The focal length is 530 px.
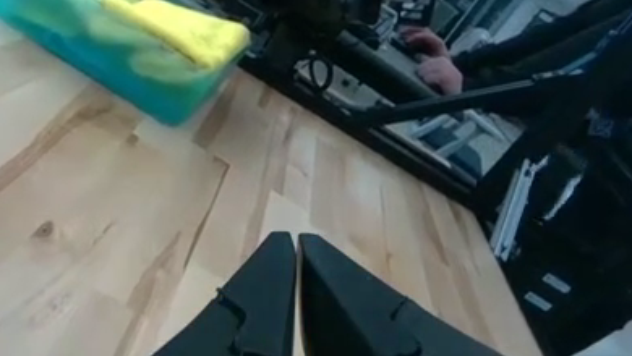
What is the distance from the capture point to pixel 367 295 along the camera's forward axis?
0.08 m

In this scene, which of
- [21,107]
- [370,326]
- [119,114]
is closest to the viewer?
[370,326]

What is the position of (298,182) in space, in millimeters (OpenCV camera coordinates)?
(-14, 3, 414)

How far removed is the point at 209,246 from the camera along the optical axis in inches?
11.77

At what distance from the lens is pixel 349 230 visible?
1.308 feet

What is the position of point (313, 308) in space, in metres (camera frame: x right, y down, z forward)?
(-0.001, 0.021, 0.086)

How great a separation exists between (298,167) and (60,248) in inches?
8.84

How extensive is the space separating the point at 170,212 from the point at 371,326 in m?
0.25

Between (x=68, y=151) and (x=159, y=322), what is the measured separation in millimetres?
118

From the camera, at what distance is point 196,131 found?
0.38 meters

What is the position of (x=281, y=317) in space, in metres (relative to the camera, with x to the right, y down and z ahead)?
(-0.005, 0.018, 0.069)

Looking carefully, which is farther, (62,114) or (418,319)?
(62,114)

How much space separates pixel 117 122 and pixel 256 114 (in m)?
0.15

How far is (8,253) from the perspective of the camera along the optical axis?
0.22 metres

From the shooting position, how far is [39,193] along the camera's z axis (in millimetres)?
253

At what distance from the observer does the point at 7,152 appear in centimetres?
25.9

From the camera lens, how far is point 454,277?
1.443 ft

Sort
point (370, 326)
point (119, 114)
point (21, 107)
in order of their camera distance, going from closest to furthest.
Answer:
point (370, 326)
point (21, 107)
point (119, 114)

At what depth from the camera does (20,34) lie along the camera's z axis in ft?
1.13

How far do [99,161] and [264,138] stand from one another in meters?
0.16

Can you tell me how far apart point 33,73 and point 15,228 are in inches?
5.31

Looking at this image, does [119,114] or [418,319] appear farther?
[119,114]
